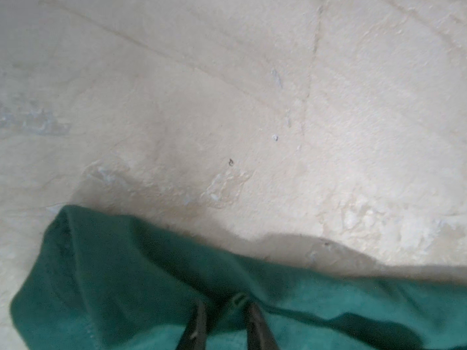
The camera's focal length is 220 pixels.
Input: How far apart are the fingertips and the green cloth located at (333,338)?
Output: 0.057 meters.
